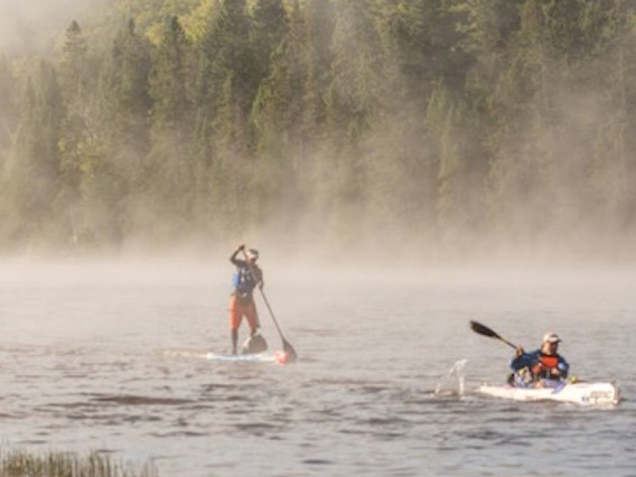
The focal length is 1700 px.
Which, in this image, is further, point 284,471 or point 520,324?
point 520,324

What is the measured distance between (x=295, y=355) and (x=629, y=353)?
432 inches

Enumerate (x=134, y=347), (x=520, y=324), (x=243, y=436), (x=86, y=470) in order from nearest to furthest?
(x=86, y=470) < (x=243, y=436) < (x=134, y=347) < (x=520, y=324)

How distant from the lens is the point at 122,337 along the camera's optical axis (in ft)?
200

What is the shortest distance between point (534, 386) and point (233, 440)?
867 cm

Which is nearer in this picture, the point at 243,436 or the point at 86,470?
the point at 86,470

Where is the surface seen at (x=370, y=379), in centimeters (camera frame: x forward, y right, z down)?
(4394, 134, 363)

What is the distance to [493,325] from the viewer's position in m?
66.8

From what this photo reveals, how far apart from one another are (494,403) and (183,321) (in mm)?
33867

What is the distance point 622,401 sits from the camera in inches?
1492

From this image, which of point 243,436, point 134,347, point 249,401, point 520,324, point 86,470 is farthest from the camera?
point 520,324

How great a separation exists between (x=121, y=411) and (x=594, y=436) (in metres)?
10.6

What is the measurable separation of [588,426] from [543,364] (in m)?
4.07

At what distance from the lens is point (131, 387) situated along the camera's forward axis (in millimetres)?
42405

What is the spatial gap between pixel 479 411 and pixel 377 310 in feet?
136

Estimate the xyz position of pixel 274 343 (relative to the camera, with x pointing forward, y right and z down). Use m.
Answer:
(60.87, -1.55, 3.76)

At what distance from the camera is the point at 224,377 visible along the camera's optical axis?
45120 mm

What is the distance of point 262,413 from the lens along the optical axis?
36588mm

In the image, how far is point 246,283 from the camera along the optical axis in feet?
163

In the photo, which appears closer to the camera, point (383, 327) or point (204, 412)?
point (204, 412)

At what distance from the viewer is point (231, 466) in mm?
28860

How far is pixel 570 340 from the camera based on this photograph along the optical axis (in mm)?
57695

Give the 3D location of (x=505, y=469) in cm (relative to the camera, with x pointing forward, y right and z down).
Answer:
(2843, 312, 385)
